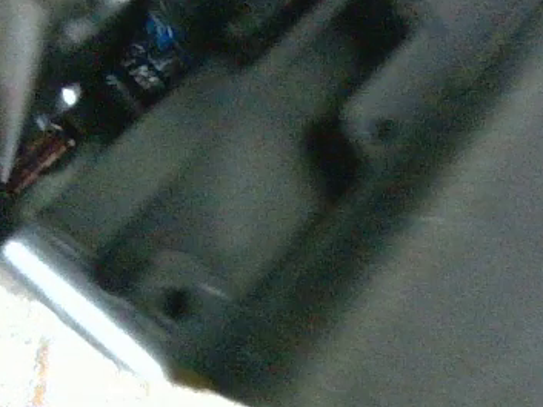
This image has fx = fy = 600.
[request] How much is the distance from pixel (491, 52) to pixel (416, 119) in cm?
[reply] Straight line: 1.3 cm.
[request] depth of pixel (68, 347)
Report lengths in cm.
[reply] Close to 25.4 cm.
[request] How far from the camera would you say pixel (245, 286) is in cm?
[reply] That's 5.8 cm.
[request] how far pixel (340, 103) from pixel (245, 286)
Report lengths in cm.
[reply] My estimate is 2.2 cm.
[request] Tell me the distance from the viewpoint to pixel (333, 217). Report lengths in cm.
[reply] I'd say 6.0 cm.
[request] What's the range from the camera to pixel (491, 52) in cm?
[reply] Its depth is about 6.6 cm.
